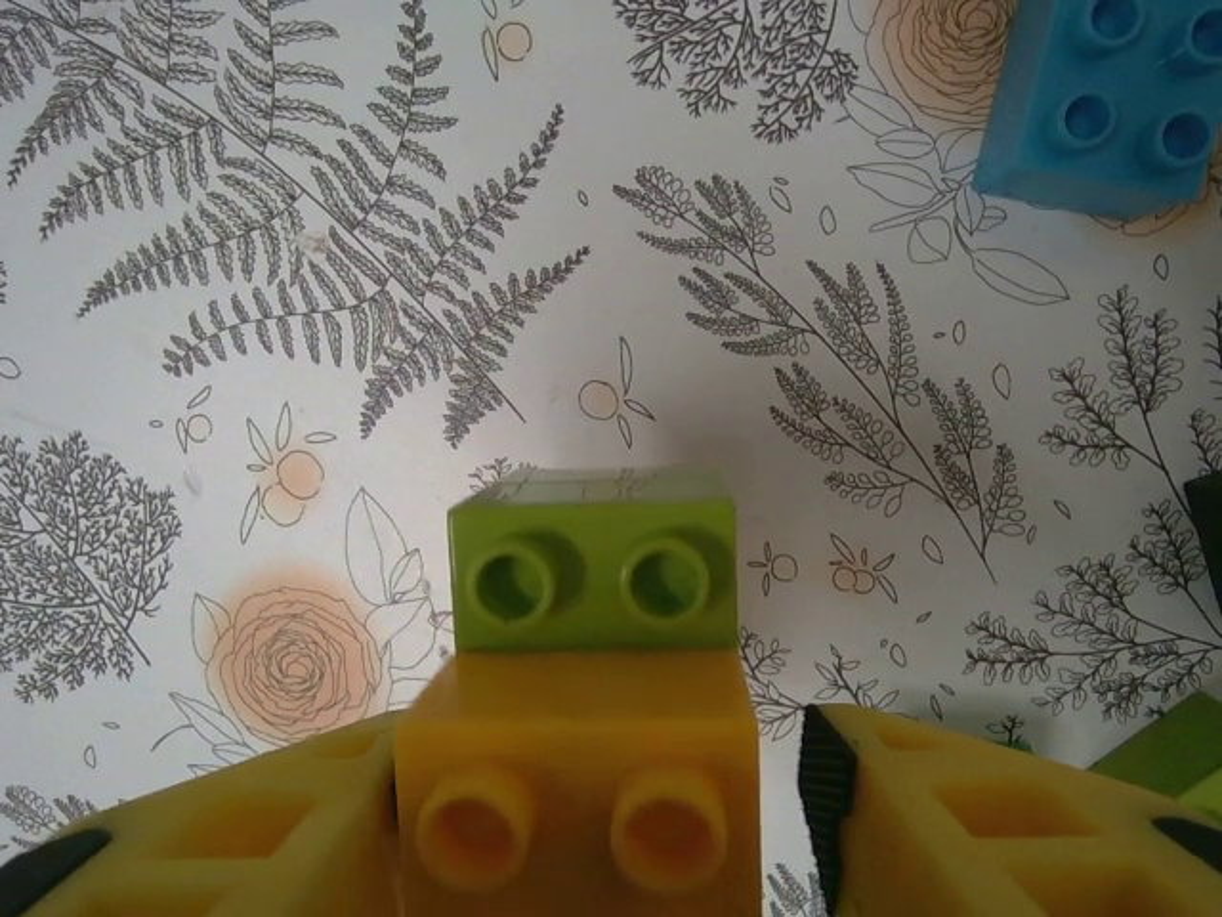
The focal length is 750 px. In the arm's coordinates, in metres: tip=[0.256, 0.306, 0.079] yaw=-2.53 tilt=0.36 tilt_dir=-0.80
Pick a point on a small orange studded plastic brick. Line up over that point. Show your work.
Small orange studded plastic brick: at (569, 784)
Going straight down, the gripper lands at: (626, 742)
Offset right in the image ≈ -0.005 m
Offset up in the image ≈ 0.006 m, after correcting for the viewing angle (in raw pixels, the point is below the landing spot)
Image right, in the arm's axes = (cos(yaw), sin(yaw)) = (cos(-2.53), sin(-2.53)) = (-0.819, -0.574)
Image up, in the arm's axes = (-sin(yaw), cos(yaw)) = (0.574, -0.819)
Move = offset right × image right + offset up × image up = -0.005 × (-0.819, -0.574) + 0.006 × (0.574, -0.819) = (0.008, -0.002) m
Goal = tip + move = (0.256, 0.306) + (0.008, -0.002) = (0.264, 0.304) m
Length of the move = √(0.008² + (-0.002)²) = 0.008 m
Lined up to begin with (within 0.02 m)? 0.008 < 0.02, so yes
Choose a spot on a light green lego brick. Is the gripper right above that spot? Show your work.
Light green lego brick: at (566, 558)
Going straight down, the gripper lands at: (626, 742)
Offset right in the image ≈ -0.006 m
Offset up in the image ≈ 0.025 m
Image right, in the arm's axes = (cos(yaw), sin(yaw)) = (cos(-2.53), sin(-2.53)) = (-0.819, -0.574)
Image up, in the arm's axes = (-sin(yaw), cos(yaw)) = (0.574, -0.819)
Move = offset right × image right + offset up × image up = -0.006 × (-0.819, -0.574) + 0.025 × (0.574, -0.819) = (0.019, -0.017) m
Goal = tip + move = (0.256, 0.306) + (0.019, -0.017) = (0.275, 0.289) m
Length of the move = √(0.019² + (-0.017)²) = 0.025 m
Lined up (within 0.02 m)? 0.025 ≥ 0.02, so no
